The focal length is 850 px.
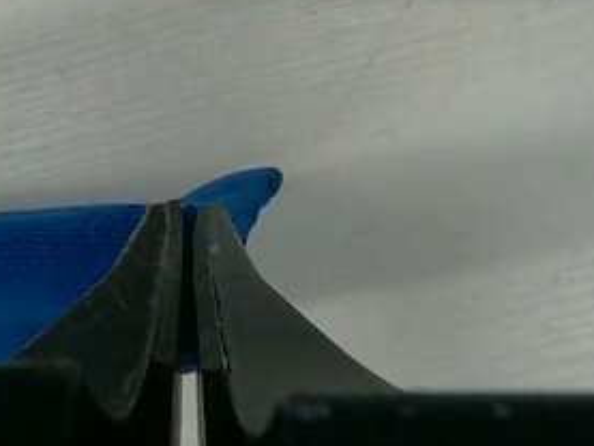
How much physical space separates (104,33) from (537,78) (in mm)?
166

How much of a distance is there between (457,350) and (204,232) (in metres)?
0.217

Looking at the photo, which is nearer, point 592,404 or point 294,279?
point 592,404

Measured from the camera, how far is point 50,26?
33.1 centimetres

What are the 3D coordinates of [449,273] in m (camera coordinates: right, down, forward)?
(0.055, 0.018, 0.323)

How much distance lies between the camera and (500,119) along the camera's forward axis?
0.312 metres

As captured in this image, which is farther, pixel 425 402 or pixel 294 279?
pixel 294 279

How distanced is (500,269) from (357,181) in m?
0.060

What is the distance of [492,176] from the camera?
0.316 metres

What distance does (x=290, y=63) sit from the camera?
320mm

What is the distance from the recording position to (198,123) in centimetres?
32.8

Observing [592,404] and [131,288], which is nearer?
[592,404]

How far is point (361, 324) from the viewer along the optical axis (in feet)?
1.085

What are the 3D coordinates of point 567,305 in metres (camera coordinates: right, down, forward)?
(0.095, 0.028, 0.319)

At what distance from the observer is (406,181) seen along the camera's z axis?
12.61 inches

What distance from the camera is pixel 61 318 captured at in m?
0.093

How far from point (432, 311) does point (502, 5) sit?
0.115m

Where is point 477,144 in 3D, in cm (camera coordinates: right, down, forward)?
(6.5, -2.9, 31.5)

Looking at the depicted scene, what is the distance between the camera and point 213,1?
32.0 cm

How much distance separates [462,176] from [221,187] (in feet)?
0.294

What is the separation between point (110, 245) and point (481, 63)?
15.8cm

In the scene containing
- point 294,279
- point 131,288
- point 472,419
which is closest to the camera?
point 472,419

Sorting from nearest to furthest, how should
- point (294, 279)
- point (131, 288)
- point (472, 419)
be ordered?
point (472, 419)
point (131, 288)
point (294, 279)
